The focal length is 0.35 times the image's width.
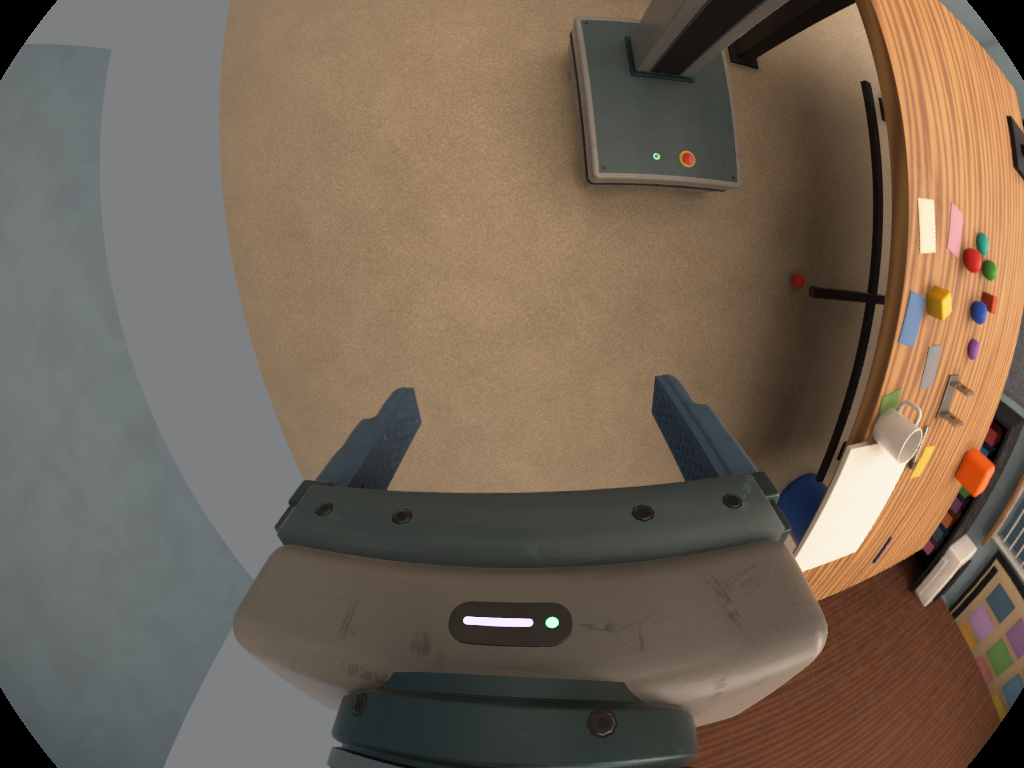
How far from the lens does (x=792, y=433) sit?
4.457 ft

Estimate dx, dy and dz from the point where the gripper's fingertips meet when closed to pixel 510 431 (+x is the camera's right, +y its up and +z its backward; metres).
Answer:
(-0.016, -0.185, -1.280)

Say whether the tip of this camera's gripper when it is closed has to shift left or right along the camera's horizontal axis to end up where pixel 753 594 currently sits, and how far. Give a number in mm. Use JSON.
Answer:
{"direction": "right", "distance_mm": 30}

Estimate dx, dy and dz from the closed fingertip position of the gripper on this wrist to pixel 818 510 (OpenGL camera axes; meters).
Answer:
(0.725, -0.296, -0.437)

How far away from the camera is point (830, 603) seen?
135.1 centimetres

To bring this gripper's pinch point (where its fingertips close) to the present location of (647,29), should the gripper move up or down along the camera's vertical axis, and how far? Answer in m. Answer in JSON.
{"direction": "up", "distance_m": 0.802}

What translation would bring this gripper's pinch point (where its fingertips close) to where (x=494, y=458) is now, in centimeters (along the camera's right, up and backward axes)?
(-8.5, -31.1, -134.5)

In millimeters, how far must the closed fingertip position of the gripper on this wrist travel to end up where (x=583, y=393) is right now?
1213

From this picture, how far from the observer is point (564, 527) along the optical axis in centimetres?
6.5

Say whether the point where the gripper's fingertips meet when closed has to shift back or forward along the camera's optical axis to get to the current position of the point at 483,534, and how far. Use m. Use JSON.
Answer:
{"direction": "back", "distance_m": 0.098}

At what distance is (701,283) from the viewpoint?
3.698 feet

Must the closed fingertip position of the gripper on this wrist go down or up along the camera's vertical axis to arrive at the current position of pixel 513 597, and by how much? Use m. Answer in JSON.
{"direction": "down", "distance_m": 0.027}

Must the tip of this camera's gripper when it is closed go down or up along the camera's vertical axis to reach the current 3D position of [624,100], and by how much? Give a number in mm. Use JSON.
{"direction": "up", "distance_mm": 740}

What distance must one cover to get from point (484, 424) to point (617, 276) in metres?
0.765

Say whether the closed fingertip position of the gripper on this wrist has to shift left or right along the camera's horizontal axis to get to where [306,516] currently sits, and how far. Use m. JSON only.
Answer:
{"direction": "left", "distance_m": 0.058}

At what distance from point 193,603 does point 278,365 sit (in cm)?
237.5

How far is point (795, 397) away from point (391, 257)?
179.7 cm

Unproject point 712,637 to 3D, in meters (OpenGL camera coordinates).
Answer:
(0.030, -0.038, -0.038)

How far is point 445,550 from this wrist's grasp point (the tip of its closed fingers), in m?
0.106

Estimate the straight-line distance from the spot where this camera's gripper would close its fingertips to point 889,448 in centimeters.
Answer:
84.0
